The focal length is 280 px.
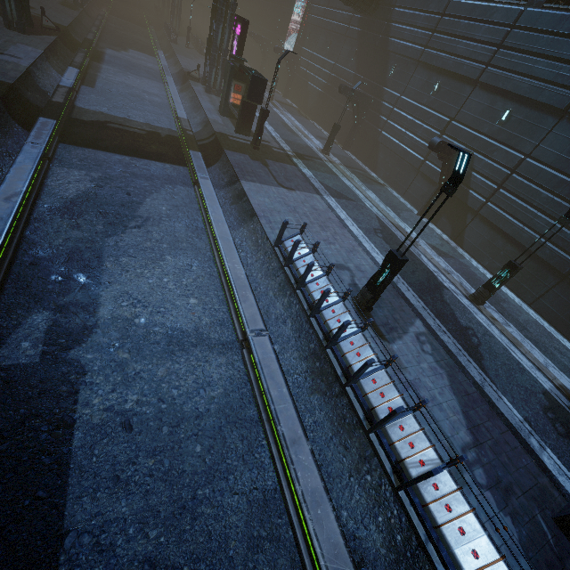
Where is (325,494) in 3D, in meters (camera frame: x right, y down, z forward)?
(0.84, 4.37, 5.94)

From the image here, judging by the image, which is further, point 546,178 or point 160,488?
point 546,178

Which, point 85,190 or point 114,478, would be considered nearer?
point 114,478

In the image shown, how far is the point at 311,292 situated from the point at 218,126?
1649 centimetres

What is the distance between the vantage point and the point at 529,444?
8461 millimetres

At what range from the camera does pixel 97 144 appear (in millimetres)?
14609

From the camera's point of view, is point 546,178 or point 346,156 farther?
point 346,156

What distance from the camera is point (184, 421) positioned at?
22.0 feet

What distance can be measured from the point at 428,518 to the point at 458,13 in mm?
28362

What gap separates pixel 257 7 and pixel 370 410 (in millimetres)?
67761

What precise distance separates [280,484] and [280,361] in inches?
125

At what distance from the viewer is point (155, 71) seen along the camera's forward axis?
1169 inches

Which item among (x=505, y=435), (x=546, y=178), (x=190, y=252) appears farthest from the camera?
(x=546, y=178)

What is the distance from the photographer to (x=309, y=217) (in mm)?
14516

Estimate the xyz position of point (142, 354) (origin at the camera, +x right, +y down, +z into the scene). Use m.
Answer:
(-3.77, 1.82, 7.51)

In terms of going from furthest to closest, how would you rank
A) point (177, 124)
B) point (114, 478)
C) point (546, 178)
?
1. point (177, 124)
2. point (546, 178)
3. point (114, 478)

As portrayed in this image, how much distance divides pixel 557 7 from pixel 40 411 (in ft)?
91.7

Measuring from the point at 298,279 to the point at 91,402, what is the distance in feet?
22.1

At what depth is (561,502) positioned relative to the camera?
7.39 meters

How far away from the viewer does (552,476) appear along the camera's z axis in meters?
7.89

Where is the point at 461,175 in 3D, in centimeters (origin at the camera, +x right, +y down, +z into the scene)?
(444, -276, 716)

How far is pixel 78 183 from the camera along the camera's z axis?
1176cm

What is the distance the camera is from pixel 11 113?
12.8 meters
